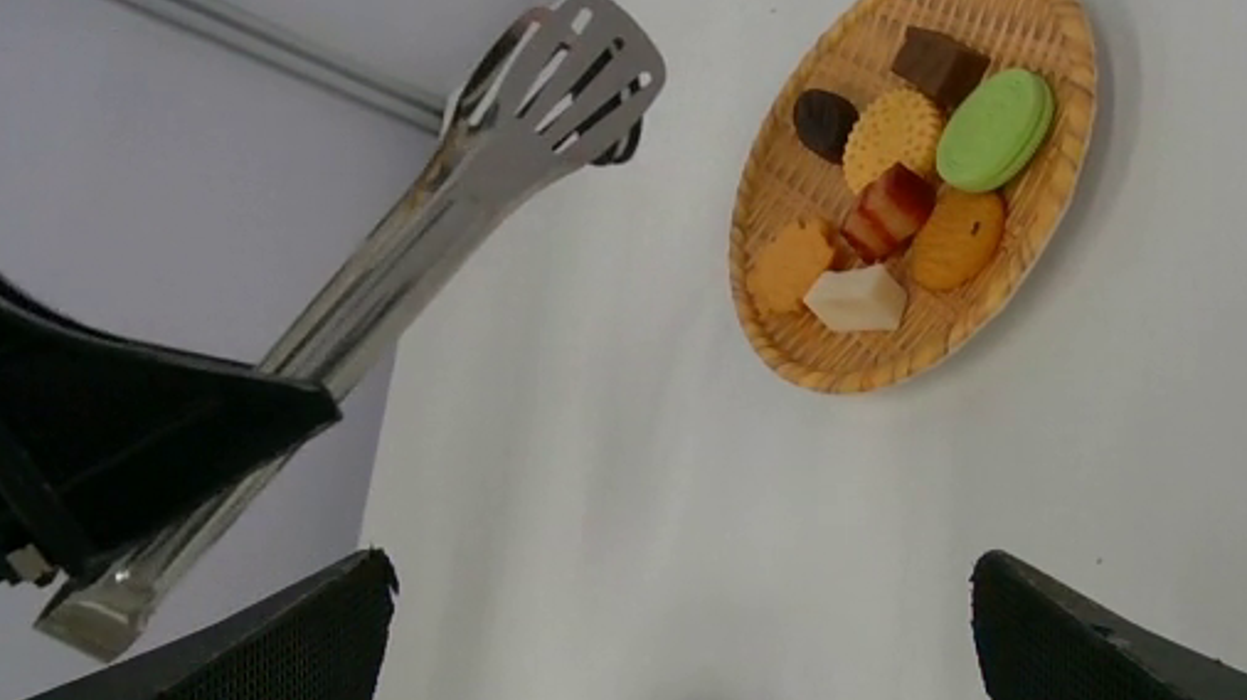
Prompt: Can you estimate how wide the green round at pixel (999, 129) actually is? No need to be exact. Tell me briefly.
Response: Maybe 0.04 m.

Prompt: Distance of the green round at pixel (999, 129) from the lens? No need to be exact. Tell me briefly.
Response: Close to 0.33 m.

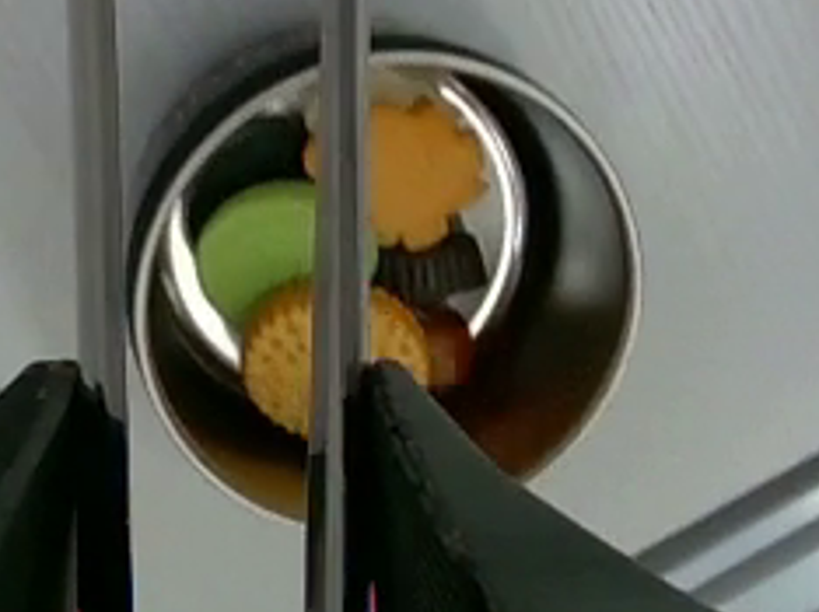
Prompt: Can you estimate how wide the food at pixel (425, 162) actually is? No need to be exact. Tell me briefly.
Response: Maybe 0.03 m.

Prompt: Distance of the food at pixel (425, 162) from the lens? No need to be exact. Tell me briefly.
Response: Close to 0.33 m.

